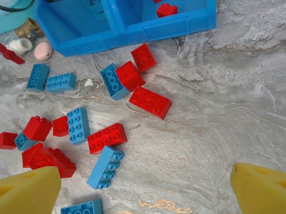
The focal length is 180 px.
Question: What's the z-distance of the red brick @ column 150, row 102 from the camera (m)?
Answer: 0.277 metres.

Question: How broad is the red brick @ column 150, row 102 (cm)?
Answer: 3.1 centimetres.

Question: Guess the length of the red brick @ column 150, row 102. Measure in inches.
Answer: 2.6 inches.

